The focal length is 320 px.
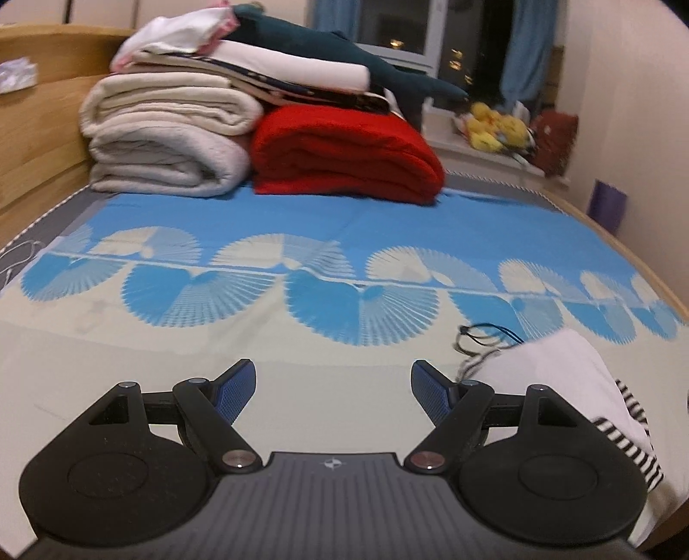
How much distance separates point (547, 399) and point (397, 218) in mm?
814

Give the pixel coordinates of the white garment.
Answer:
[555,370]

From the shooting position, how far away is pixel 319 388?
1.248 feet

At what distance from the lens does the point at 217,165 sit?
789 mm

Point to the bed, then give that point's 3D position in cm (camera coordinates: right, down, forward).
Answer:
[301, 344], at (-4.9, 7.7, 43.7)

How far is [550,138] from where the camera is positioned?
4.229 ft

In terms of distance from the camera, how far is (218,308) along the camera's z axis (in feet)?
1.566

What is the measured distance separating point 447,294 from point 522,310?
0.169 meters

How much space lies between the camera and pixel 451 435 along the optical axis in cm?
6.8

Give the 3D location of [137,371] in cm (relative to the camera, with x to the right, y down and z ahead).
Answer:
(-26.4, 10.8, 35.5)

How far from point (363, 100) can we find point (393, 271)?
59.3cm

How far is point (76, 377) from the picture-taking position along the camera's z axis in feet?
1.047

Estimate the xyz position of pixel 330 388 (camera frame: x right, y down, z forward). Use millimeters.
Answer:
(-7, 122, 382)

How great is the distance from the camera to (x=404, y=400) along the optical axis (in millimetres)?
377

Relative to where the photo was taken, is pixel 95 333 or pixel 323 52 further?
pixel 323 52

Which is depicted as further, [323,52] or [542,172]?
[542,172]

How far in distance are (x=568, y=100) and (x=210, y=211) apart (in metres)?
1.925

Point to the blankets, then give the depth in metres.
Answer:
(344, 155), 0.838 metres

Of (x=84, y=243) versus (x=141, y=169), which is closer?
(x=84, y=243)

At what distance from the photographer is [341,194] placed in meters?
0.956
